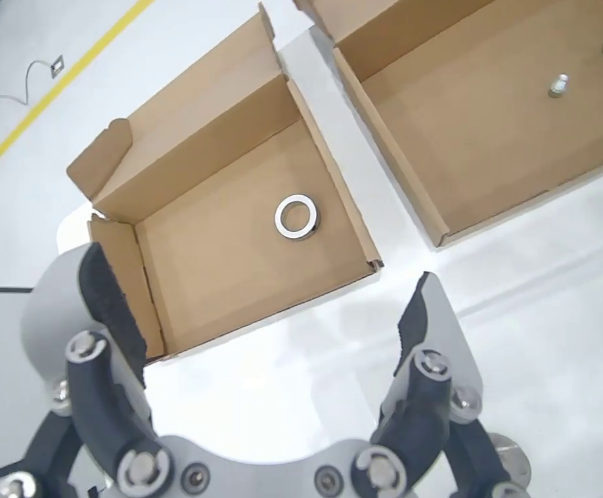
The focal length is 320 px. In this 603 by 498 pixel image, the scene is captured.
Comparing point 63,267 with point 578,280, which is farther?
point 578,280

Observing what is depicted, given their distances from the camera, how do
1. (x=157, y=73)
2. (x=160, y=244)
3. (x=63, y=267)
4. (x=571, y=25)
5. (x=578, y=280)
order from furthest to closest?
(x=157, y=73) > (x=160, y=244) > (x=571, y=25) > (x=578, y=280) > (x=63, y=267)

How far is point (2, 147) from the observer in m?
1.90

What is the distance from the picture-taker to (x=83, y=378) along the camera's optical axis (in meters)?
0.07

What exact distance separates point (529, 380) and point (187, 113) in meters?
0.51

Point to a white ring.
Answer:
[297, 216]

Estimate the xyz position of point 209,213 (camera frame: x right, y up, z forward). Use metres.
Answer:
(-0.122, 0.048, 0.412)

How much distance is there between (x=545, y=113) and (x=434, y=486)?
36.0 centimetres

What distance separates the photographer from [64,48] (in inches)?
70.11

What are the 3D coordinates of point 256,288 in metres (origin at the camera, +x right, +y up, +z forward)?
(-0.054, -0.047, 0.374)

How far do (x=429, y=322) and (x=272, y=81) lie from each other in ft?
1.05

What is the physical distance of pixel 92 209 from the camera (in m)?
0.50

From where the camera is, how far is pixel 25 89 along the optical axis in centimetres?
188.4

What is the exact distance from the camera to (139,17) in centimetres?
158.3

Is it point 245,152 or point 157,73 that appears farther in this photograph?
point 157,73

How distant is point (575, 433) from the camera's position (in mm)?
264

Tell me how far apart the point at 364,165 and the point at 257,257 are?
0.523ft

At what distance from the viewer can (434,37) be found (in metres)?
0.35
